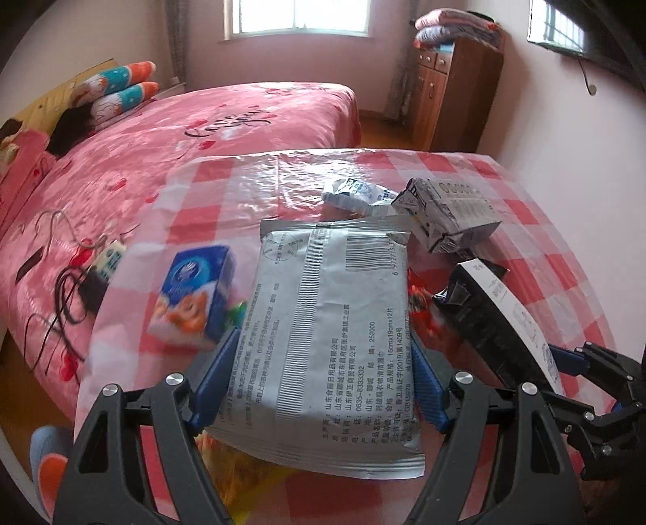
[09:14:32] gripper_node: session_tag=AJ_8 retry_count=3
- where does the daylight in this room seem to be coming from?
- it seems to come from the bright window at the back of the room.
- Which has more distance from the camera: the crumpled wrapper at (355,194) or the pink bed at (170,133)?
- The pink bed
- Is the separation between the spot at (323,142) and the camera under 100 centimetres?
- Yes
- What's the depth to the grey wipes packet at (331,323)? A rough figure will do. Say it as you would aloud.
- Eleven centimetres
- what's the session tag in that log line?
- it's AJ_8
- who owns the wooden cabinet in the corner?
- i can't tell who owns the cabinet from a photo.
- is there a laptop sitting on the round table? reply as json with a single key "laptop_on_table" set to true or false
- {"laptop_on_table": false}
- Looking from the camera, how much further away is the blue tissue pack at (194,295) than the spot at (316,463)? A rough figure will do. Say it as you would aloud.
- Seven centimetres
